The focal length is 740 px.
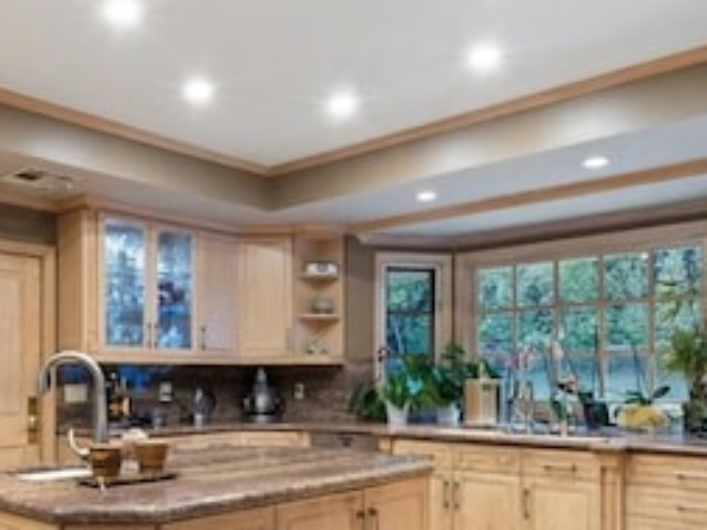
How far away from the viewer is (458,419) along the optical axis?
5.10m

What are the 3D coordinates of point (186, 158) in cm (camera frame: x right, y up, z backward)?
(-100, 61, -433)

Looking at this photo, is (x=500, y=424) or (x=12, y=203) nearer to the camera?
(x=12, y=203)

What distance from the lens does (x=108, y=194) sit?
13.9 ft

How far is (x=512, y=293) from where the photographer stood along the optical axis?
5475 millimetres

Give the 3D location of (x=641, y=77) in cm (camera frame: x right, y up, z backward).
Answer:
(115, 76, -360)

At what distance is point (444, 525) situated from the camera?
417 cm

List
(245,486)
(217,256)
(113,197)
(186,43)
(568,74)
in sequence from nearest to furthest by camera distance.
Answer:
(245,486)
(186,43)
(568,74)
(113,197)
(217,256)

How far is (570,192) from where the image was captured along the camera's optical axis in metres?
4.55

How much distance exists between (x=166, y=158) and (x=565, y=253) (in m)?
2.69

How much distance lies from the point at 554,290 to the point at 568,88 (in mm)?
1898

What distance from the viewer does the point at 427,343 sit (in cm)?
558

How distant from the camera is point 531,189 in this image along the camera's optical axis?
15.0 ft

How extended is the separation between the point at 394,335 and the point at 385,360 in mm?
200

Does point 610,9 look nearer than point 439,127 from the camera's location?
Yes

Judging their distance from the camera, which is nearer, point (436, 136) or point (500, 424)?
point (436, 136)

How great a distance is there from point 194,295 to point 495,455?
2.12 metres

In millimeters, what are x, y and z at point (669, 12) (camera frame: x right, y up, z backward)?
(1065, 865, -3083)

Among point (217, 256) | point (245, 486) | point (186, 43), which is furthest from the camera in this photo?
point (217, 256)

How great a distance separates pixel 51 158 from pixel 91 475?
205 cm

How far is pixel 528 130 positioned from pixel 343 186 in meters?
1.12

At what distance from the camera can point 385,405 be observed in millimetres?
4927

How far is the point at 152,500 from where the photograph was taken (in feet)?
5.73
